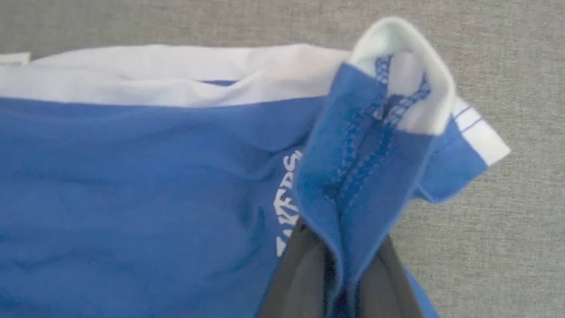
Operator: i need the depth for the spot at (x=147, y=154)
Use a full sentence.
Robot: The spot at (x=147, y=154) lies at roughly 139 mm from the camera.
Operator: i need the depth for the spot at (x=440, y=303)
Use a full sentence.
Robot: The spot at (x=440, y=303) lies at roughly 139 mm from the camera.
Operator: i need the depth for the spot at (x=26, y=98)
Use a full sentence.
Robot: The spot at (x=26, y=98) lies at roughly 147 mm from the camera.
